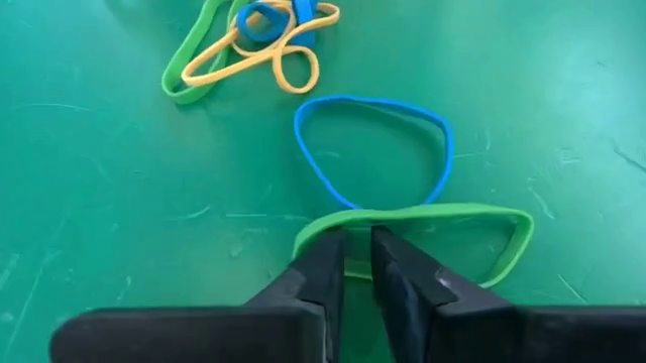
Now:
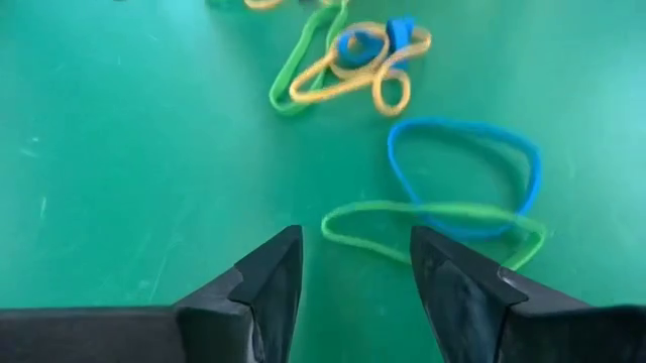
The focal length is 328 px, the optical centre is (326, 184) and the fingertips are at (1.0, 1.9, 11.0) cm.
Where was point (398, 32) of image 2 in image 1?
[300, 6]
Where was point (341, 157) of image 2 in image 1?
[244, 145]
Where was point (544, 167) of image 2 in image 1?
[458, 141]
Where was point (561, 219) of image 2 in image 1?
[479, 190]
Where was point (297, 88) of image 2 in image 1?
[192, 70]
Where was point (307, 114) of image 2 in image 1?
[206, 99]
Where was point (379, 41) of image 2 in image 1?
[284, 16]
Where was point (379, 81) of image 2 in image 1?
[278, 57]
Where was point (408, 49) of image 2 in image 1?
[312, 24]
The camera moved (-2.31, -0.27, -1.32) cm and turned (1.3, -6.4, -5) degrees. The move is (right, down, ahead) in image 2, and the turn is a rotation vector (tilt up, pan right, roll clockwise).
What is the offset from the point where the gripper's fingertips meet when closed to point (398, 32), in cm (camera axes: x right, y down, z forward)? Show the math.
Same point in image 1: (300, 6)
Lens distortion: small
With the camera's turn undone = (300, 6) rotated by (-1.3, 6.4, 5) degrees = (352, 16)
Disparity in x = 352 − 398 = -46 px
Pixels from centre = 352 − 326 = 26 px
Depth = (focal length × move right − pixels from centre × move ahead) / disparity = (328 × (-2.31) − 26 × (-1.32)) / (-46) = (-757.68 − (-34.32)) / (-46) = -723.36 / (-46) = 15.7 cm
Right of the camera = (x − centre x) × depth / focal length = (398 − 326) × 15.7 / 328 = 3.4 cm
Down from the camera = (y − centre y) × depth / focal length = (32 − 184) × 15.7 / 328 = -7.3 cm
Offset = (right, down, depth) − fingertips = (3.4, -7.3, 15.7) − (1.0, 1.9, 11.0) = (2.4, -9.2, 4.7) cm
Would closing now pinch that exact spot? no
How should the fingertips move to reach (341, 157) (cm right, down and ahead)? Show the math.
Same point in image 1: (244, 145)
Lens distortion: small
With the camera's turn undone = (244, 145) rotated by (-1.3, 6.4, 5) degrees = (285, 148)
Disparity in x = 285 − 341 = -56 px
Pixels from centre = 285 − 326 = -41 px
Depth = (focal length × move right − pixels from centre × move ahead) / disparity = (328 × (-2.31) − (-41) × (-1.32)) / (-56) = (-757.68 − 54.12) / (-56) = -811.8 / (-56) = 14.5 cm
Right of the camera = (x − centre x) × depth / focal length = (341 − 326) × 14.5 / 328 = 0.7 cm
Down from the camera = (y − centre y) × depth / focal length = (157 − 184) × 14.5 / 328 = -1.2 cm
Offset = (right, down, depth) − fingertips = (0.7, -1.2, 14.5) − (1.0, 1.9, 11.0) = (-0.3, -3.1, 3.5) cm
Would closing now pinch that exact spot? no
